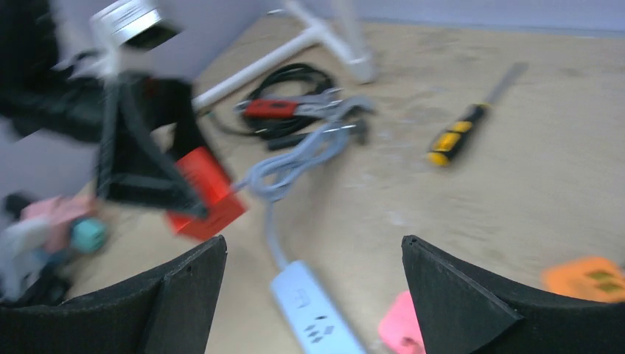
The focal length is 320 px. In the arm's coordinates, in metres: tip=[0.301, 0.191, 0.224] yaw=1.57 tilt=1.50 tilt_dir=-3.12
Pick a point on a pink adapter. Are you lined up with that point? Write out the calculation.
Pink adapter: at (398, 328)
Spot straight below the gripper: (393, 335)
Offset right in the image ≈ 0.005 m
Offset up in the image ≈ 0.005 m
Image right, in the arm's axes = (cos(yaw), sin(yaw)) = (cos(1.57), sin(1.57)) = (0.001, 1.000)
Image up, in the arm's axes = (-sin(yaw), cos(yaw)) = (-1.000, 0.001)
Move = offset right × image right + offset up × image up = 0.005 × (0.001, 1.000) + 0.005 × (-1.000, 0.001) = (-0.005, 0.005) m
New position = tip + move = (0.301, 0.191) + (-0.005, 0.005) = (0.296, 0.196) m
Distance to move = √((-0.005)² + 0.005²) = 0.007 m
Lined up (within 0.02 m)? 0.007 < 0.02, so yes
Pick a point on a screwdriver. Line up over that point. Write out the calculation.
Screwdriver: at (449, 141)
Spot straight below the gripper: (393, 335)
Offset right in the image ≈ 0.099 m
Offset up in the image ≈ 0.191 m
Image right, in the arm's axes = (cos(yaw), sin(yaw)) = (cos(1.57), sin(1.57)) = (0.001, 1.000)
Image up, in the arm's axes = (-sin(yaw), cos(yaw)) = (-1.000, 0.001)
Move = offset right × image right + offset up × image up = 0.099 × (0.001, 1.000) + 0.191 × (-1.000, 0.001) = (-0.191, 0.099) m
New position = tip + move = (0.301, 0.191) + (-0.191, 0.099) = (0.110, 0.290) m
Distance to move = √((-0.191)² + 0.099²) = 0.215 m
Lined up already (within 0.02 m)? 0.215 ≥ 0.02, so no
